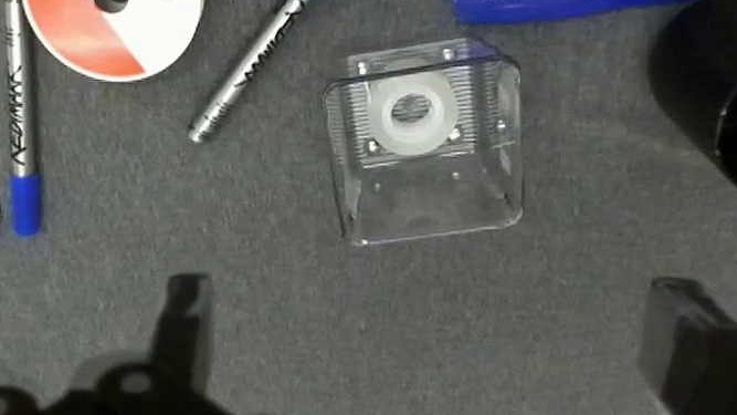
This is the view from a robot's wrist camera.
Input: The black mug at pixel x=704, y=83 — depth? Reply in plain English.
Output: The depth is 44.2 centimeters.
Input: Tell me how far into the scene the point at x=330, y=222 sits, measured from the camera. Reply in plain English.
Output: The camera is 56.3 centimeters from the point at x=330, y=222.
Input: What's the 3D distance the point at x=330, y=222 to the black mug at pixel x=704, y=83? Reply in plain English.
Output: Somewhere around 24.5 centimeters.
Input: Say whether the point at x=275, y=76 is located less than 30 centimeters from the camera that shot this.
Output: no
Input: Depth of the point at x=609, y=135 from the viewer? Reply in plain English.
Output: The camera is 54.3 centimeters from the point at x=609, y=135.
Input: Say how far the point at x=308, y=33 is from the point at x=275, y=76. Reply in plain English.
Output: 3.5 centimeters
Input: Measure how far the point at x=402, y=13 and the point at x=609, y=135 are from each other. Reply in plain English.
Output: I'd say 15.9 centimeters.
